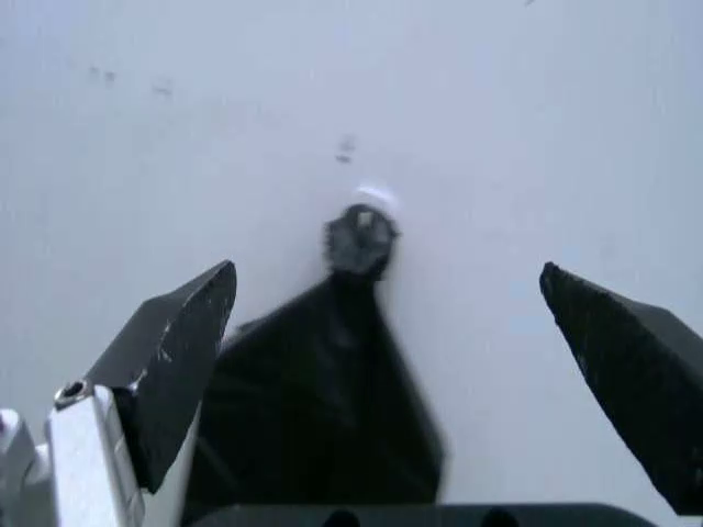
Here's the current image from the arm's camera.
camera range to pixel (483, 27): 17 inches
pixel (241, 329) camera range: 19 inches
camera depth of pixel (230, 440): 17 inches
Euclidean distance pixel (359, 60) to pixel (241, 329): 12 inches
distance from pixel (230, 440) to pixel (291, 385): 4 inches
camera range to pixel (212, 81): 20 inches
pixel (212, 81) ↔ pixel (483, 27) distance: 14 inches
